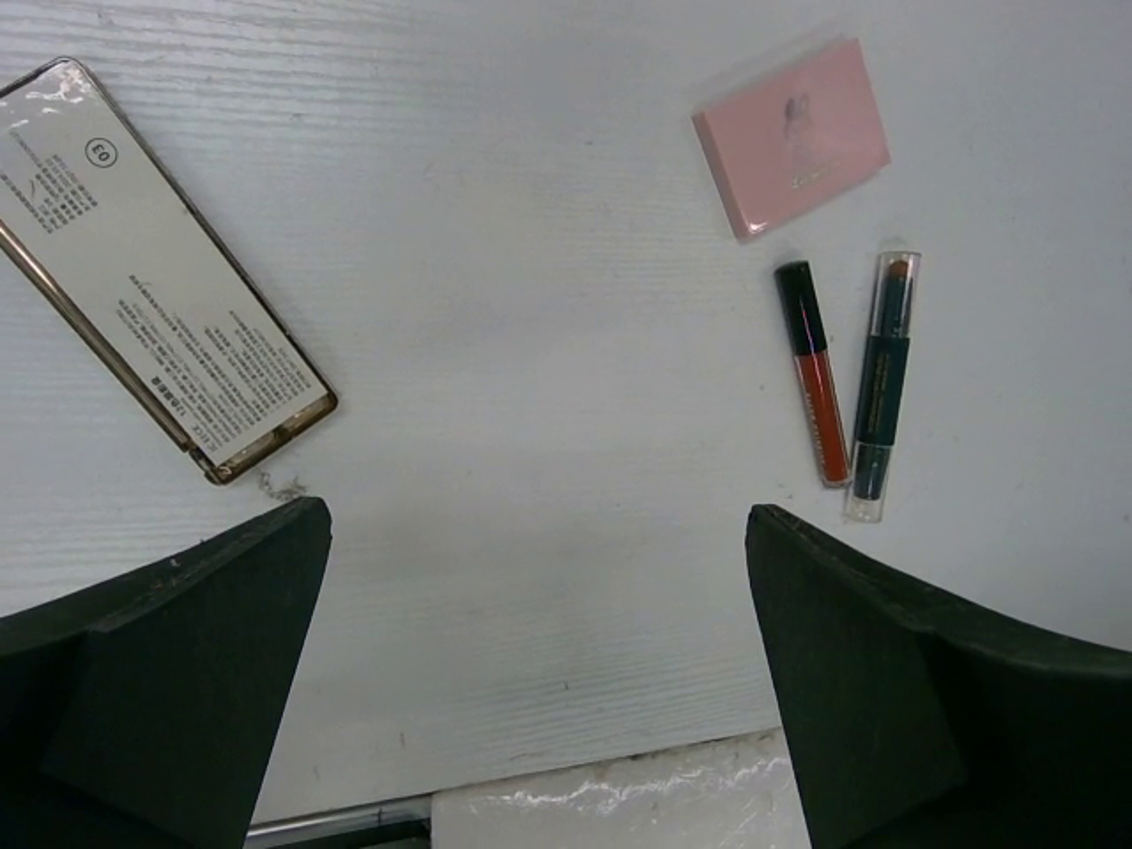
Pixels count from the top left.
Planning a pinch grasp: is the pink compact at (796, 140) narrower than the 0.1m finger gap? Answer in JSON.

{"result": true}

At what distance from the camera does the pink compact at (796, 140) appear (m)? Answer in JSON.

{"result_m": 0.271}

